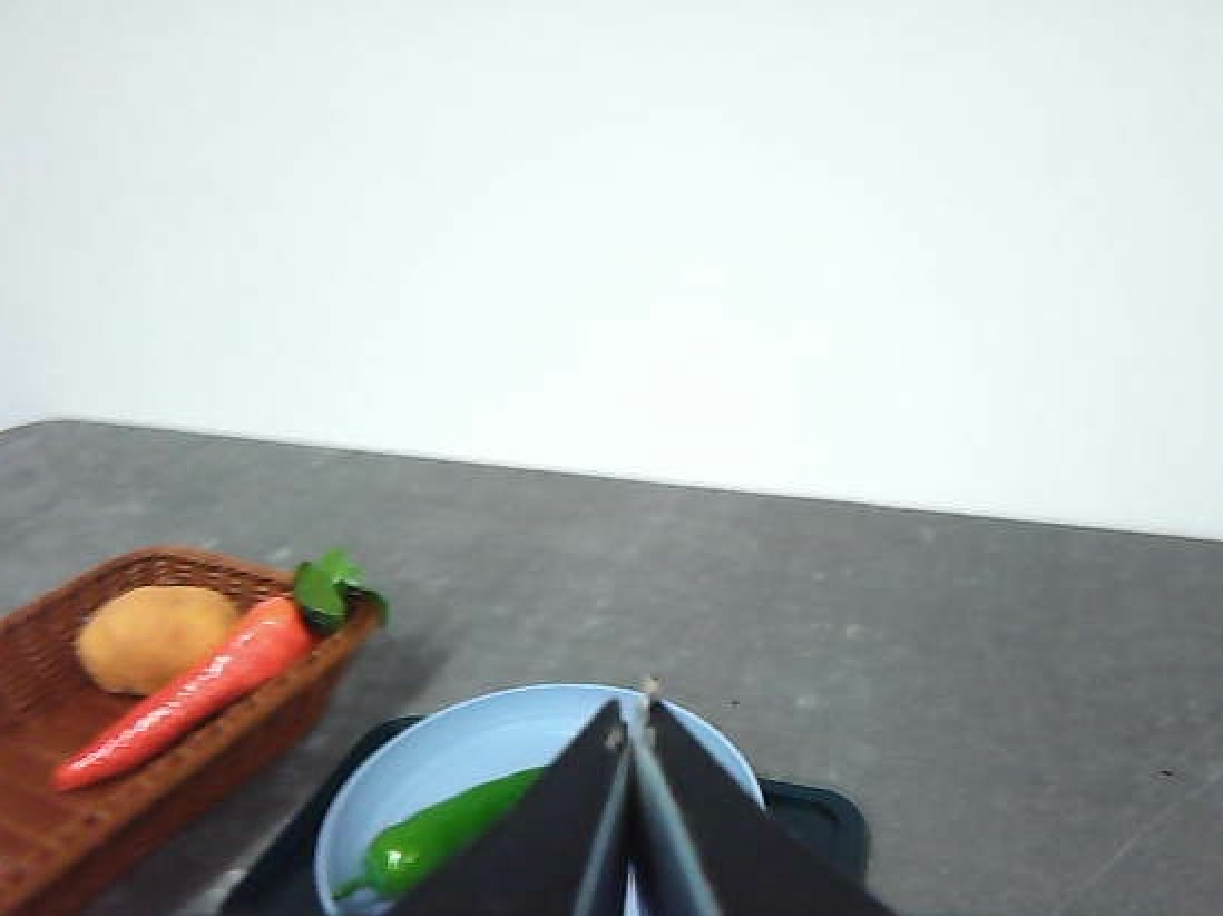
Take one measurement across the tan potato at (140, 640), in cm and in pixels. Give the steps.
True size ≈ 7.9 cm
Edges: (88, 674), (215, 592)
Size in the image = √((215 - 88)² + (674 - 592)²) = 151 px
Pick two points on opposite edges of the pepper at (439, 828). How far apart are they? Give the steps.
True size ≈ 9.5 cm
Edges: (340, 899), (520, 771)
Size in the image = √((520 - 340)² + (899 - 771)²) = 221 px
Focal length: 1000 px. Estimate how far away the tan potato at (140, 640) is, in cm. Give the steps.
Depth = focal length × true size / size in the image = 1000 × 7.9 / 151 = 52.3 cm
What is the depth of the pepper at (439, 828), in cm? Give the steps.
Depth = focal length × true size / size in the image = 1000 × 9.5 / 221 = 43.0 cm
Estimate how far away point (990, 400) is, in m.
0.721
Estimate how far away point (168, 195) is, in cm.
84.8
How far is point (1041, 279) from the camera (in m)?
0.672
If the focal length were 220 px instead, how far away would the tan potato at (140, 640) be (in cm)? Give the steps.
Depth = focal length × true size / size in the image = 220 × 7.9 / 151 = 11.5 cm
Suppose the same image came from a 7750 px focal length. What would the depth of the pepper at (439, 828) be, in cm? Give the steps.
Depth = focal length × true size / size in the image = 7750 × 9.5 / 221 = 333.1 cm
